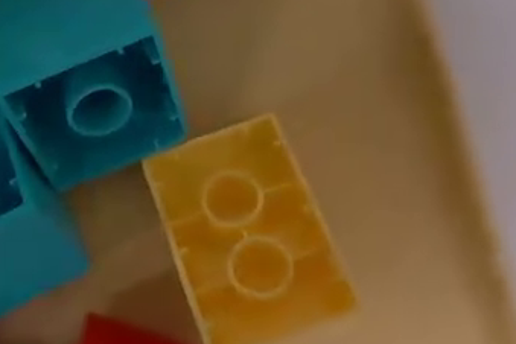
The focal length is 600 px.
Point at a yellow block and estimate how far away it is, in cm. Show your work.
Position in the image: (251, 250)
Edges: (205, 136), (286, 337)
Apparent span = √((286 − 205)² + (337 − 136)²) = 217 px
Physical span ≈ 4.8 cm
Depth = focal length × physical span ÷ apparent span = 600 × 4.8 ÷ 217 = 13.3 cm
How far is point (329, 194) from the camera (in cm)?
14.8
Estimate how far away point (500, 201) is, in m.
0.156
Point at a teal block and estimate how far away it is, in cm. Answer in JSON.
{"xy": [67, 29], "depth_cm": 11.1}
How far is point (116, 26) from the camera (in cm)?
10.9
